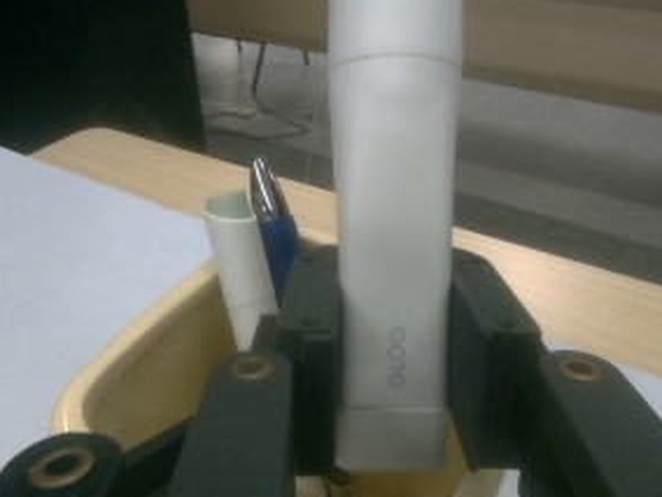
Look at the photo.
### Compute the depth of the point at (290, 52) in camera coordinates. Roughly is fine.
254 centimetres

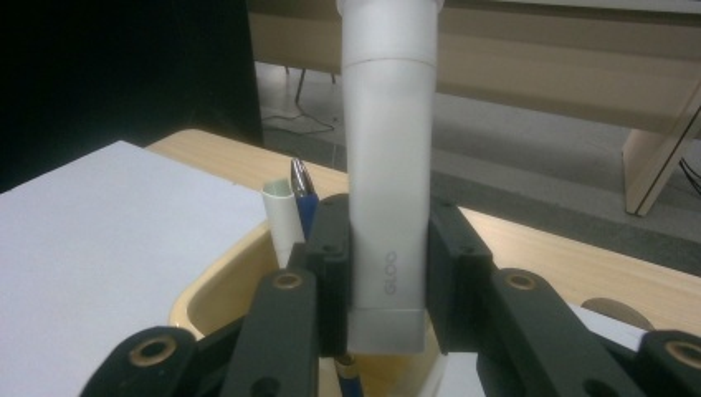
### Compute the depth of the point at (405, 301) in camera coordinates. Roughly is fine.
9 centimetres

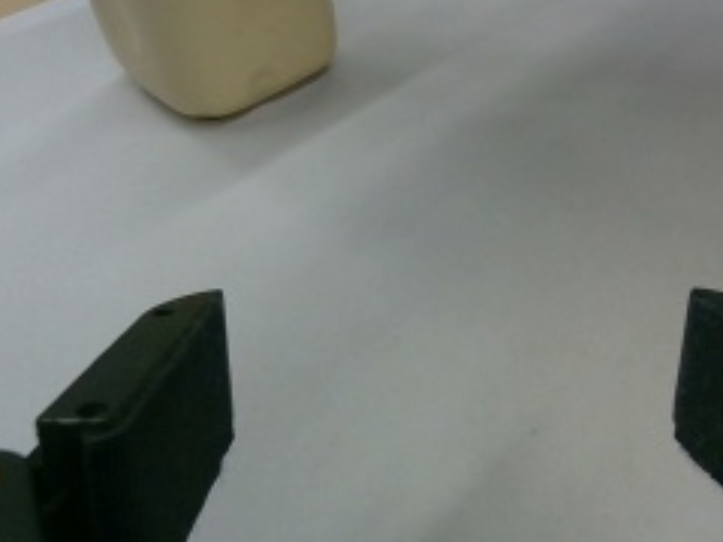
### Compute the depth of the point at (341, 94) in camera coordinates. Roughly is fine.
29 centimetres

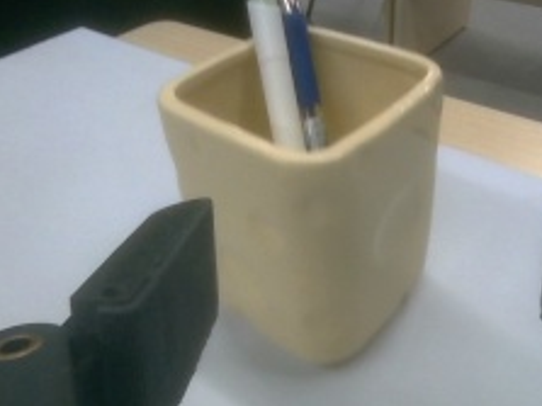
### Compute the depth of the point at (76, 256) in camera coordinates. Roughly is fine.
30 centimetres

